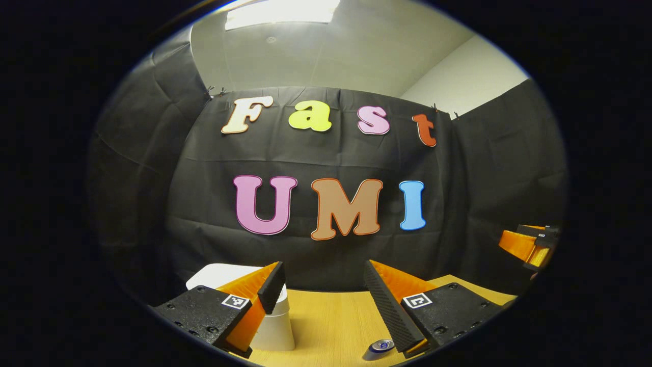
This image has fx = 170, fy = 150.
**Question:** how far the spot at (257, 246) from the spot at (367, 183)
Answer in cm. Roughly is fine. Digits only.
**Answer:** 59

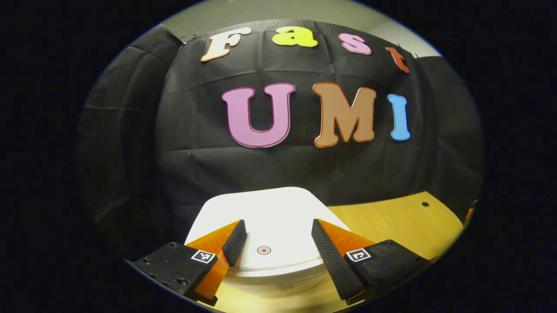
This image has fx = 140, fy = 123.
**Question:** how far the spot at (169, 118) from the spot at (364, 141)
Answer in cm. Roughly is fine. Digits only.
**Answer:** 98

